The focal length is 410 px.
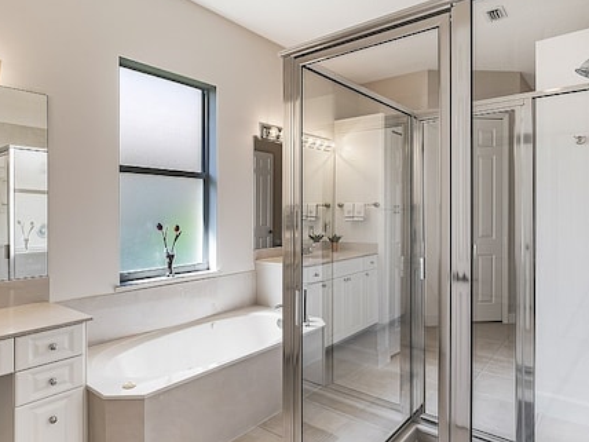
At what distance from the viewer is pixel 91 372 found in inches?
87.4

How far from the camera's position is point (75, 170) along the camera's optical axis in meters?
2.51

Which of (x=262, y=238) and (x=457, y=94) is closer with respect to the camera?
(x=457, y=94)

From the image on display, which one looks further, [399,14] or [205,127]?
[205,127]

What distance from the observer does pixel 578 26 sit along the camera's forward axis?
1463mm

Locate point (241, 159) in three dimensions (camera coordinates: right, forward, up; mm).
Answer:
(-491, 3709, 567)

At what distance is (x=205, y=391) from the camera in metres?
2.27

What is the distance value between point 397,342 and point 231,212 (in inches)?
72.8

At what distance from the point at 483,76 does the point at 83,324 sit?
6.77ft

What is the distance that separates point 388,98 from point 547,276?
1.12 metres

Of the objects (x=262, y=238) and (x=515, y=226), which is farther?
(x=262, y=238)

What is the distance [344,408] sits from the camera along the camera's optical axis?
6.71 ft

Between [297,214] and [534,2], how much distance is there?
43.9 inches

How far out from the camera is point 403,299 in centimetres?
238

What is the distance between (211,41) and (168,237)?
1.68 metres

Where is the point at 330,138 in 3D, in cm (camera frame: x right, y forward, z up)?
(17, 196, 39)

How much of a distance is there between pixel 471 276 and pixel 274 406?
6.33ft

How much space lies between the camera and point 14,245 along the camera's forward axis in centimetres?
224

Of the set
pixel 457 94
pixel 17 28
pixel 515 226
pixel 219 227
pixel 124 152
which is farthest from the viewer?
pixel 219 227

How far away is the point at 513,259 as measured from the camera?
180 cm

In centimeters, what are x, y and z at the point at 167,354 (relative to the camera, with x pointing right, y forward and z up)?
(-90, 287, -94)

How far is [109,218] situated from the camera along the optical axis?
107 inches

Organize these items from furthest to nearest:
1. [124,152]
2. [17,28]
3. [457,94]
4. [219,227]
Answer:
1. [219,227]
2. [124,152]
3. [17,28]
4. [457,94]
